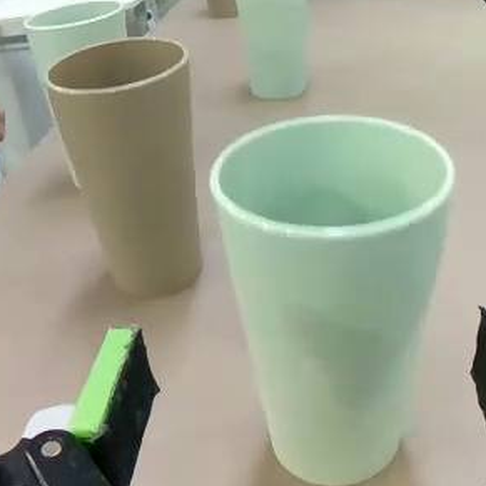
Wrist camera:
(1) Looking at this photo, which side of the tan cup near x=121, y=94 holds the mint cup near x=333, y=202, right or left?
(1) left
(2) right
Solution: 2
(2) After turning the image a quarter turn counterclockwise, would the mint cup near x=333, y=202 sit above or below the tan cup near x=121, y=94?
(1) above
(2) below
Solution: 1
